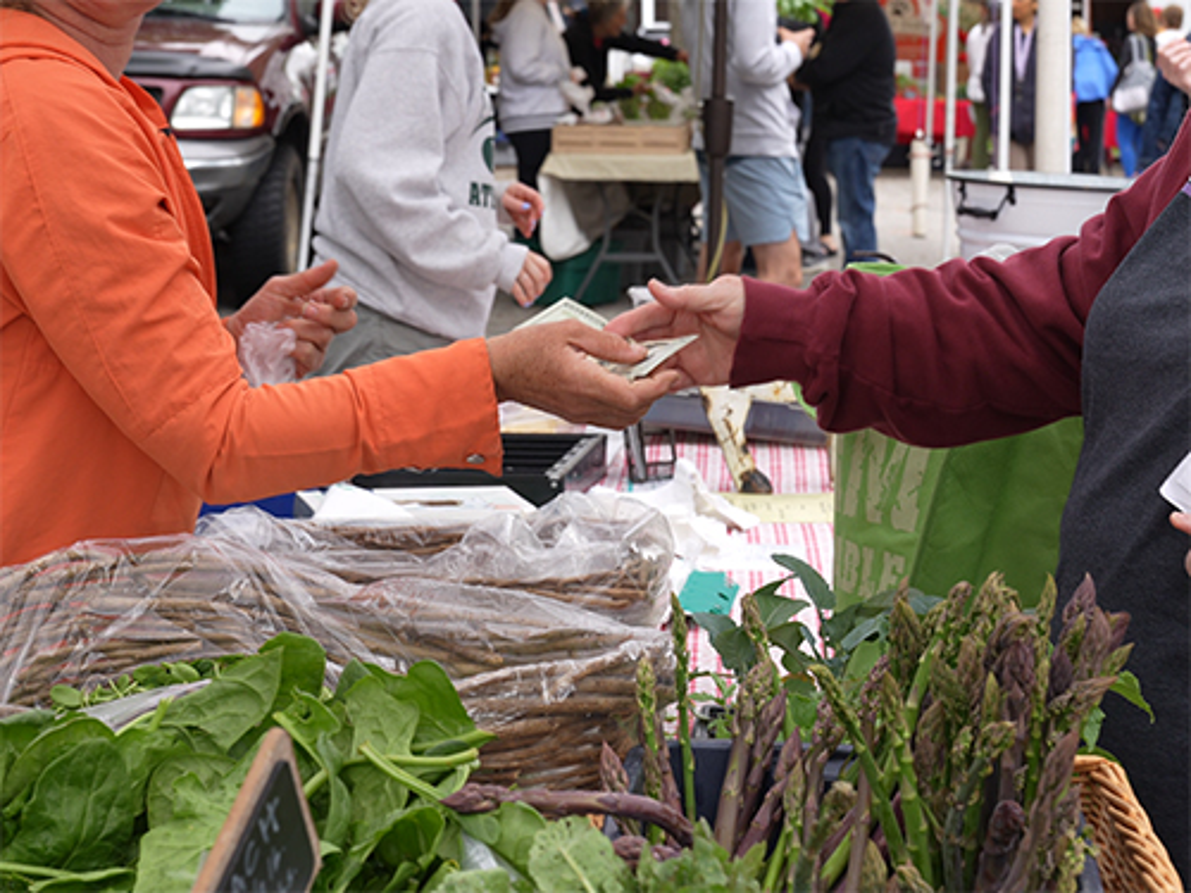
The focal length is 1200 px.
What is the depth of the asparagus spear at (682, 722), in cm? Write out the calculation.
Opposite edges: (678, 599), (692, 821)
True size ≈ 17.7 cm
Size in pixels = sqrt((692 - 678)^2 + (821 - 599)^2) = 222 px
Distance from the camera = focal length * true size / size in pixels = 1200 * 17.7 / 222 = 95.7 cm
